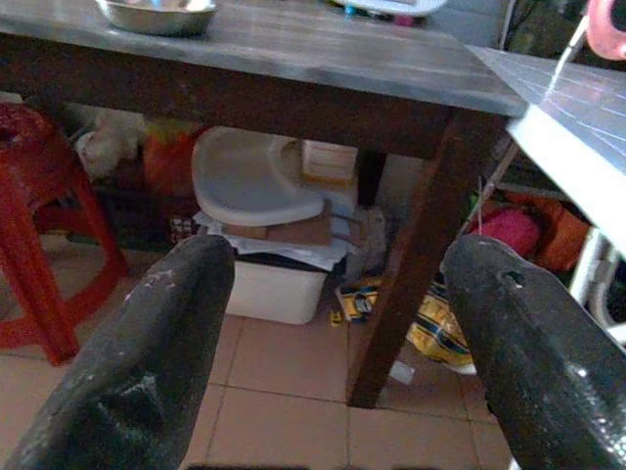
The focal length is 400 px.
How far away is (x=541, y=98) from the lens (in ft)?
1.496

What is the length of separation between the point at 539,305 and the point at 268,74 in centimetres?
40.5

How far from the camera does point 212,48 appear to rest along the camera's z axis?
0.419 meters

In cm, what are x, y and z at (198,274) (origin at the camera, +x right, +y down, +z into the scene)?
(-2.3, 0.8, 7.7)

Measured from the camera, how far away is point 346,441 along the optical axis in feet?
2.640

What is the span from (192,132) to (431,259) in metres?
0.716

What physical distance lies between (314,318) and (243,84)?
0.693 metres

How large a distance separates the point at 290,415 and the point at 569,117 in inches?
28.30

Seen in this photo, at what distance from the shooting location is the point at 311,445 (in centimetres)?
78.9

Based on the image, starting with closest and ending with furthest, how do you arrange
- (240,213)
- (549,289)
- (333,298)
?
(549,289), (240,213), (333,298)

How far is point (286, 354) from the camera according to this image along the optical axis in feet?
3.041

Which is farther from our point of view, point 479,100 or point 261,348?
point 261,348

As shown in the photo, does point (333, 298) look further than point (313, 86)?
Yes

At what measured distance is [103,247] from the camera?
91.0 centimetres

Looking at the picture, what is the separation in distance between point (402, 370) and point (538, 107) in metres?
0.669

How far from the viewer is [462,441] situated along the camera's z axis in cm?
83.7

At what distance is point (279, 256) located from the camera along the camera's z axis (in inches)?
34.34

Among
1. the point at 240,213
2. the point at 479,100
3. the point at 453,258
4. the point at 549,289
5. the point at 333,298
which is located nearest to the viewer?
the point at 549,289

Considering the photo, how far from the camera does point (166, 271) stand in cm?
7.5

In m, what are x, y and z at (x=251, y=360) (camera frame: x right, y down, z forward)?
(-0.145, 0.287, 0.904)

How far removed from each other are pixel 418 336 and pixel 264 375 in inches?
13.62

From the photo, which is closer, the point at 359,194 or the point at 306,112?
the point at 306,112

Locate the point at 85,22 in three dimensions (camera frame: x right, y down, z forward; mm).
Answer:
(-248, -228, 429)
